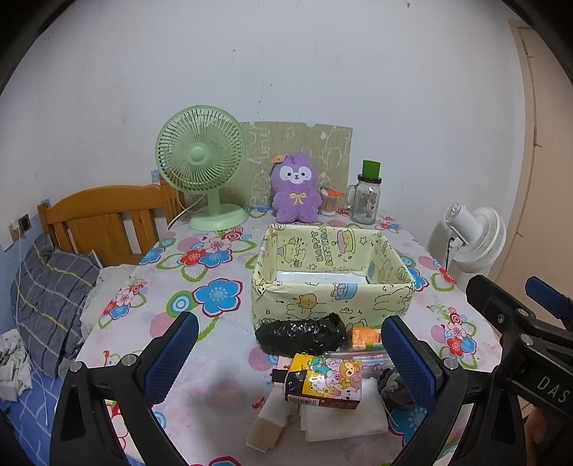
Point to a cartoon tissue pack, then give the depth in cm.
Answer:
(328, 382), 18.2 cm

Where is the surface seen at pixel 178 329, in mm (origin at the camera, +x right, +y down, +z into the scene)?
(-51, 37, 88)

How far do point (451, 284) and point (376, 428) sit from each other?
0.360 meters

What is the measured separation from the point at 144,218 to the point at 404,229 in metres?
0.887

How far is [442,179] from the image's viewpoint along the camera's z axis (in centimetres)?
69.9

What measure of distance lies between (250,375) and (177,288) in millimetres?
217

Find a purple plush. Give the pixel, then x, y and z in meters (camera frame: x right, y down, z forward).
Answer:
(295, 188), at (0.020, -0.168, 0.586)

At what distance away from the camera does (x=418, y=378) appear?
6.4 cm

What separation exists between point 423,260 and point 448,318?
7.71 inches

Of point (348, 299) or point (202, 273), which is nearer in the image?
point (348, 299)

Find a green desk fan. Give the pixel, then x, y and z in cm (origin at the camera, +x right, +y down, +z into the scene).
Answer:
(202, 165), at (-18.8, -18.6, 43.3)

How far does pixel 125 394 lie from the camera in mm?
45

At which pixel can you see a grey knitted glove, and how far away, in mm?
(394,389), 173 mm

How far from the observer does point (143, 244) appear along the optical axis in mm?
728

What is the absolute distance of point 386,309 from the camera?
24.6cm

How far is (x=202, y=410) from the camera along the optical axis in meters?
0.181

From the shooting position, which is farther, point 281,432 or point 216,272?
point 216,272

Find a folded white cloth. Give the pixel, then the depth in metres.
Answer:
[344, 418], 0.166 metres

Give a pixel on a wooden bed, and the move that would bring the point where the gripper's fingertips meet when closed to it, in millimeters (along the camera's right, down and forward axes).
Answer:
(104, 219), offset (-743, -161, 521)

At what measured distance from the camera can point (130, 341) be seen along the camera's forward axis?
9.54 inches

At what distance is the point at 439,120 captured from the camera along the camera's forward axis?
577 mm

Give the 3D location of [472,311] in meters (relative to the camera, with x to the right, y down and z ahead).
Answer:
(0.355, 0.117, 0.302)

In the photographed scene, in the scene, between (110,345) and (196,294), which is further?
(196,294)
